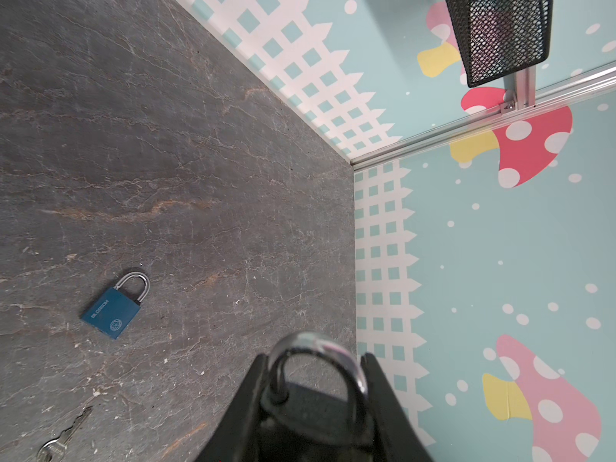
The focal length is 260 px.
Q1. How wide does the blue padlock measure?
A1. 3.6 cm.

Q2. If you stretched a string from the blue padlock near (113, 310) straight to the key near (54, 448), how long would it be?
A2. 10.9 cm.

